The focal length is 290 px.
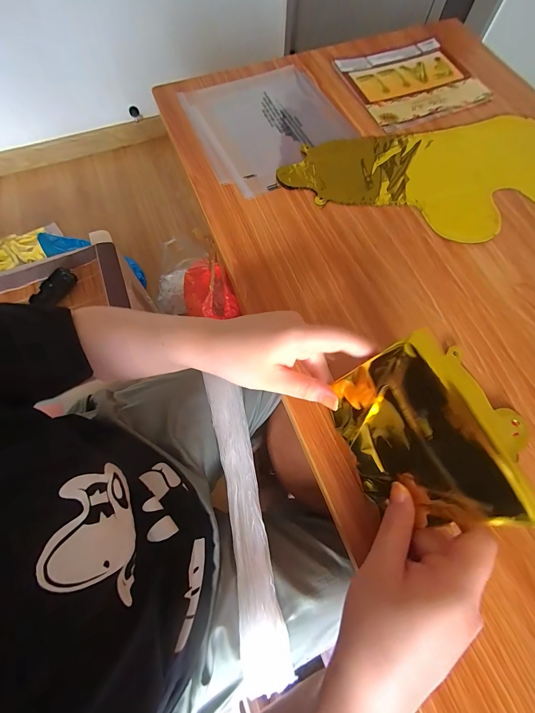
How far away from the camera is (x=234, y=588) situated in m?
0.393

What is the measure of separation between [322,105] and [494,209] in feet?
0.921

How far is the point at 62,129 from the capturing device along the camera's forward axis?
1.364 metres

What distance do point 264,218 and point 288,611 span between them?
20.20 inches

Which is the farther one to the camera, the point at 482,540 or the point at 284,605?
the point at 284,605

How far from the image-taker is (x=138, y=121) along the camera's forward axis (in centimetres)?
133.1

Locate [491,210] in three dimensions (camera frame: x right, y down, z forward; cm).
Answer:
(28.2, -18.4, 36.6)

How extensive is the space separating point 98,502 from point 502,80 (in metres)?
0.814

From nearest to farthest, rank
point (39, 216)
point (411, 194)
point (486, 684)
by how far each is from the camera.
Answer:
point (486, 684), point (411, 194), point (39, 216)

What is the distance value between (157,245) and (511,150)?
65.26 inches

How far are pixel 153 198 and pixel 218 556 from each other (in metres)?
1.685

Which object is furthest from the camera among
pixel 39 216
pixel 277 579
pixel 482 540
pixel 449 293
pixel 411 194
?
pixel 39 216

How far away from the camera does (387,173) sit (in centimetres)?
39.1

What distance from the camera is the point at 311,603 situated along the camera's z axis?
400 millimetres

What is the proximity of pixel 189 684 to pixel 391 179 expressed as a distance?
2.245 ft

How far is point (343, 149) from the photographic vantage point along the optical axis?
398 millimetres

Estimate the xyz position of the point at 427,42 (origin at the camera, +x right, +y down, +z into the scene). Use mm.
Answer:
(259, -510, 473)

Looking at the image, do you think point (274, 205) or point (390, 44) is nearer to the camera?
point (274, 205)

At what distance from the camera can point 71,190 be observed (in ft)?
4.740

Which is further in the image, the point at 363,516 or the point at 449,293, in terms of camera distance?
the point at 449,293

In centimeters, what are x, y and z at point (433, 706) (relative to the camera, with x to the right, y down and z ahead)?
(12.0, 25.4, 21.2)

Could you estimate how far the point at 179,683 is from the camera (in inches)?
13.56

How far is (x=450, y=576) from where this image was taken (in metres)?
0.177
